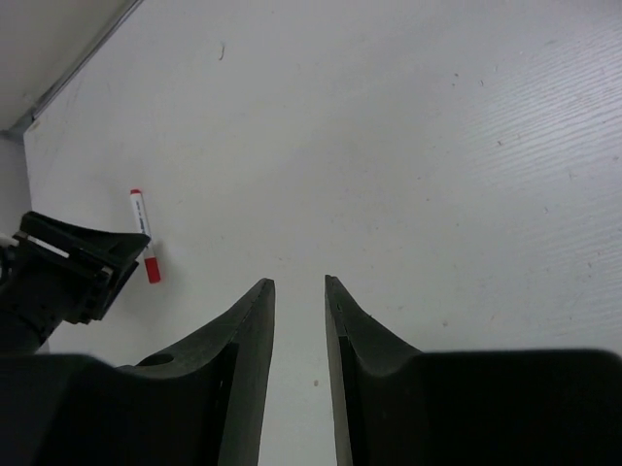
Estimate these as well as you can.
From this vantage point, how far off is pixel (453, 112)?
Relative to the camera, pixel (453, 112) sits at a depth of 27.1 cm.
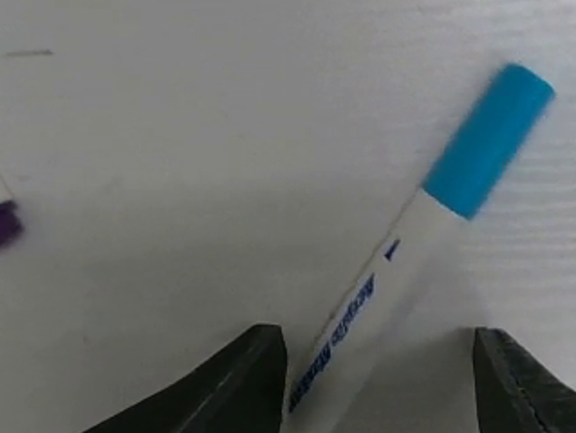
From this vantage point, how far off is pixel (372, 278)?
Relative to the camera, pixel (372, 278) sits at a depth of 14.6 cm.
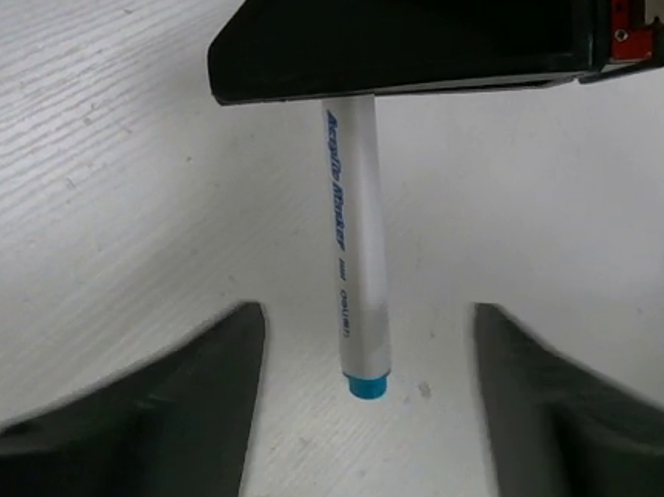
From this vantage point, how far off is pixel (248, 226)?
Relative to the camera, pixel (248, 226) sits at a depth of 25.5 cm.
